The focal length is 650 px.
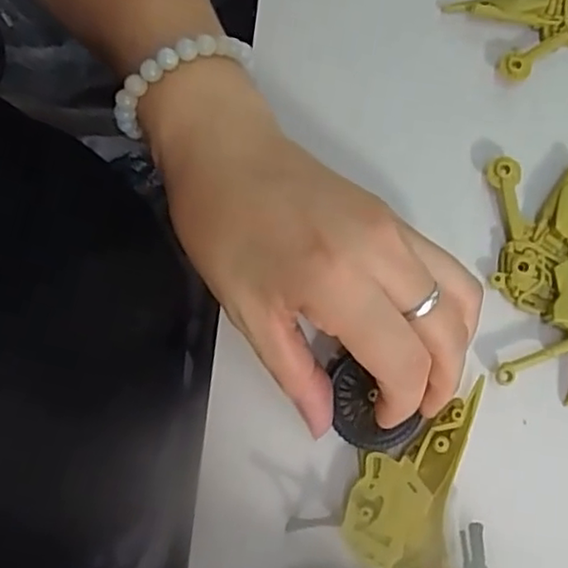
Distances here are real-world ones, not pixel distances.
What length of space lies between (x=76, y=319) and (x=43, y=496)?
0.110 meters

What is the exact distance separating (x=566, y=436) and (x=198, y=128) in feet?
0.595

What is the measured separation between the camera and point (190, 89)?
229 mm

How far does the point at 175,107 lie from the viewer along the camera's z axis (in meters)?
0.228

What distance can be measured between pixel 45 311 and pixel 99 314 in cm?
3.3

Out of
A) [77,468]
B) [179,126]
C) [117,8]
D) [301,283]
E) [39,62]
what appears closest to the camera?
[301,283]

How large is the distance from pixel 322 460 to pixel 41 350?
251 millimetres

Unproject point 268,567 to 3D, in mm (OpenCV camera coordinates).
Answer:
(-4, 103, 247)

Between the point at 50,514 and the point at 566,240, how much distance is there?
350 mm

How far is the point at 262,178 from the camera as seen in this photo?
8.20 inches

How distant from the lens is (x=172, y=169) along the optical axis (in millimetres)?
225

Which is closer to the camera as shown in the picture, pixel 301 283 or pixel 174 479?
pixel 301 283

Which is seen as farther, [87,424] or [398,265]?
[87,424]

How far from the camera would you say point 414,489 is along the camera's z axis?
0.787 ft

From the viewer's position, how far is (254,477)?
257 millimetres

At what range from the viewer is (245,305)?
0.717 feet

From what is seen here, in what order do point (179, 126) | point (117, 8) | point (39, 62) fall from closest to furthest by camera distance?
point (179, 126) < point (117, 8) < point (39, 62)

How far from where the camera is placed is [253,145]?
21.8cm

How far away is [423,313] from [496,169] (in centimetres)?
8.9

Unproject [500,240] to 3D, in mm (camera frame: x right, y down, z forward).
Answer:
(91, -18, 260)

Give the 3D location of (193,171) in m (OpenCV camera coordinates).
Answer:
(-0.029, -0.038, 0.219)

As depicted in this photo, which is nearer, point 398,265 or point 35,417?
point 398,265

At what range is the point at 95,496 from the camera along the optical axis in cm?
43.7
